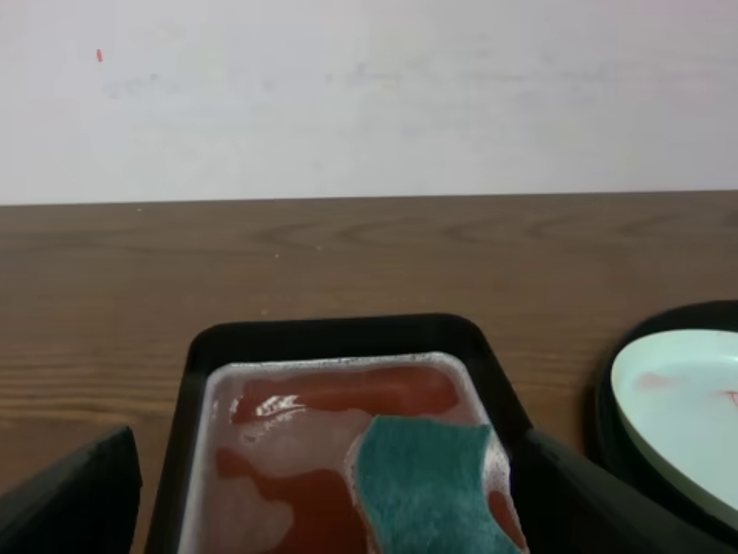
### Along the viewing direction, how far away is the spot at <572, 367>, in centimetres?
36.7

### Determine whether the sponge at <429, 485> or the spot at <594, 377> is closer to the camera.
sponge at <429, 485>

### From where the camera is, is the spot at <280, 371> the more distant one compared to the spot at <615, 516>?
Yes

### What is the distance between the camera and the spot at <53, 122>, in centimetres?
53.2

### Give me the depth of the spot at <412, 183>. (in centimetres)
61.8

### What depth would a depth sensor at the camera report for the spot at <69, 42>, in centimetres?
49.6

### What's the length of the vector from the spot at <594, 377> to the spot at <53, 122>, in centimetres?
59.3

